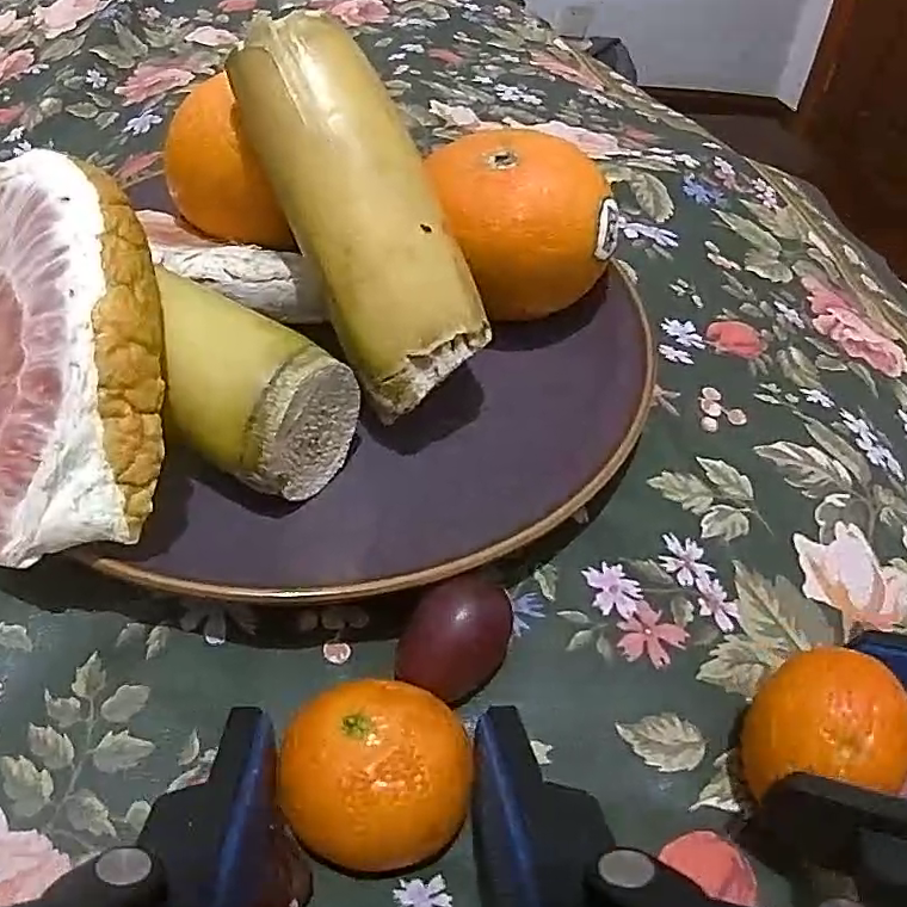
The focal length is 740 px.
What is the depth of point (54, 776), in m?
0.13
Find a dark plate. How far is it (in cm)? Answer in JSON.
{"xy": [569, 444], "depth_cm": 17.3}
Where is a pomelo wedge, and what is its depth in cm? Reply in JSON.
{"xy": [44, 361], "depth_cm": 13.1}
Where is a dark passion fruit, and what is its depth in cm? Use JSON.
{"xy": [456, 625], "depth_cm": 13.6}
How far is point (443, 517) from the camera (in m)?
0.16
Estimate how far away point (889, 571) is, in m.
0.16
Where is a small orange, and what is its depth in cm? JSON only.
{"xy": [375, 775], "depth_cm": 11.0}
